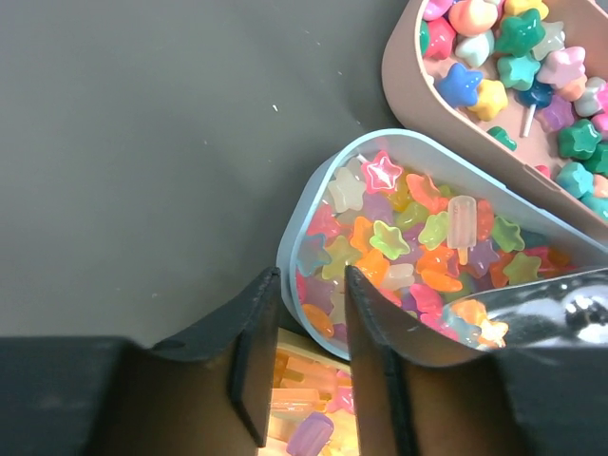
### Should the TCP slide left or right to align with the pink tray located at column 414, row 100? Reply in plain English.
In the photo, the pink tray is found to the right of the gripper.

### What's the approach distance from the fingertips to the pink tray? Reply in plain English.
Looking down the gripper's axis, the fingertips are behind the pink tray by 8.0 cm.

